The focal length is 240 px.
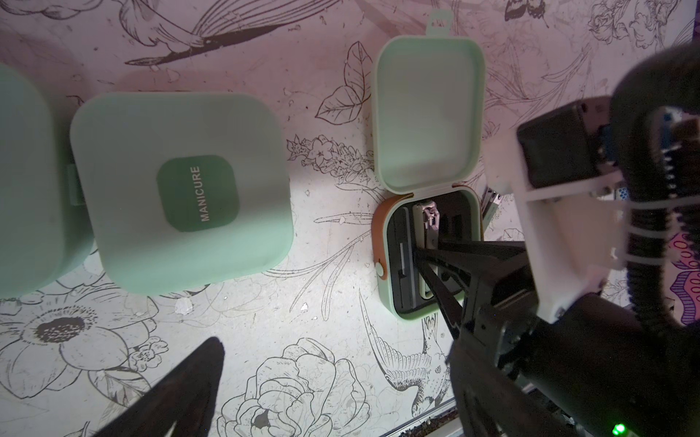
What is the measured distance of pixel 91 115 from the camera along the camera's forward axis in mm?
123

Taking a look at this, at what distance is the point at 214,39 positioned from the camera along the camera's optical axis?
0.161 metres

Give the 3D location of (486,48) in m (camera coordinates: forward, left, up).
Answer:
(0.237, -0.144, 0.151)

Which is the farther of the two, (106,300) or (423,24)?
(423,24)

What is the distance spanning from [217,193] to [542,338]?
194 mm

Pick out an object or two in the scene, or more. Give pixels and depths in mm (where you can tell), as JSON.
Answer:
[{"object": "tan leather-look band", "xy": [378, 234]}, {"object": "closed case", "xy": [181, 189], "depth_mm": 142}]

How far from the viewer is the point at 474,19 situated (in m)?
0.228

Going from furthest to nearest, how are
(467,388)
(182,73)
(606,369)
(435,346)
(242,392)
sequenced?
(435,346), (242,392), (182,73), (606,369), (467,388)

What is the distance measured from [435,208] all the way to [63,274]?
0.832 feet

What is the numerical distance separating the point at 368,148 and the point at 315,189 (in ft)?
0.187

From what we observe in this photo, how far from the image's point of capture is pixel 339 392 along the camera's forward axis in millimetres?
229

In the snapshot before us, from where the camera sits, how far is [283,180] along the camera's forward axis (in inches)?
6.32

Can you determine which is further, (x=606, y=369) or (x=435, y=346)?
(x=435, y=346)

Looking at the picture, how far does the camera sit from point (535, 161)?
0.115 meters

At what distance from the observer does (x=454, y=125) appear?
23.3cm

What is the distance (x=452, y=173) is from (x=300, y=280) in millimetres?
173

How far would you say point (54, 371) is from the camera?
0.154 meters

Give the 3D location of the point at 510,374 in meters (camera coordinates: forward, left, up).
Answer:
(0.135, -0.095, -0.082)
